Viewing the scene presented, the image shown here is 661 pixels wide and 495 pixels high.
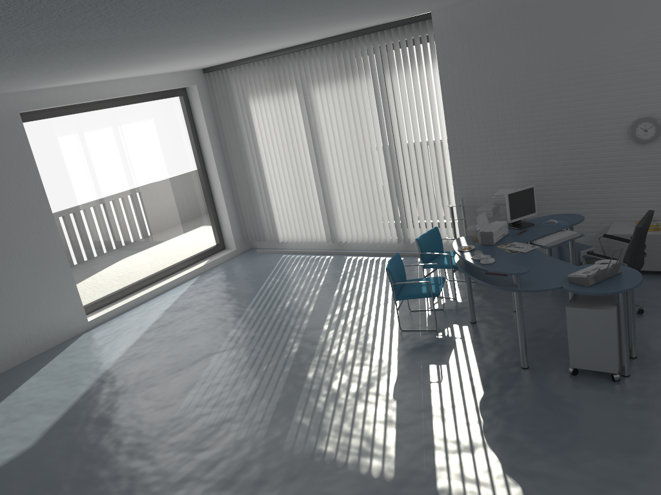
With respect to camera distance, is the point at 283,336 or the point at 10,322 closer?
the point at 283,336

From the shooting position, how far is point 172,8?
3409 millimetres

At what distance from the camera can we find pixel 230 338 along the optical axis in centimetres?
666

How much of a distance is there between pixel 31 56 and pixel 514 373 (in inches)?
179

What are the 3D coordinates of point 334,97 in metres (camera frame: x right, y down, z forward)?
(0.06, -2.18, 8.29)

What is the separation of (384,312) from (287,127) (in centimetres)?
381

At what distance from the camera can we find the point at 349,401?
489 centimetres

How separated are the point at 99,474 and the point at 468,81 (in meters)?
5.79

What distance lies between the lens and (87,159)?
322 inches

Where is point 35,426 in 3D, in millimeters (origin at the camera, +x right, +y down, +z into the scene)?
(-2842, 1724, 5509)

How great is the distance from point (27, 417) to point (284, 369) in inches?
103

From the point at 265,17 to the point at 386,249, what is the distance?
4.80 metres

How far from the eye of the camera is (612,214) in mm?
6629

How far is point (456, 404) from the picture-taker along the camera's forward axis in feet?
15.0

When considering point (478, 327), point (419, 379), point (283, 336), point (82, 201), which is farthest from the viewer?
point (82, 201)

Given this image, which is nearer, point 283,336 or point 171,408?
point 171,408

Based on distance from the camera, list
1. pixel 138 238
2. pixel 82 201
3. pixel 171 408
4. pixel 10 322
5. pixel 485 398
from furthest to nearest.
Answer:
1. pixel 138 238
2. pixel 82 201
3. pixel 10 322
4. pixel 171 408
5. pixel 485 398

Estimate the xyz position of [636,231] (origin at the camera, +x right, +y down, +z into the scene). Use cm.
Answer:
(267, -14, 498)

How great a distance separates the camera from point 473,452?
3.97 m

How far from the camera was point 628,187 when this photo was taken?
644 centimetres

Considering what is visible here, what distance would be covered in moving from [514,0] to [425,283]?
11.0 feet

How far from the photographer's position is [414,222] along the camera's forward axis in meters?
8.19
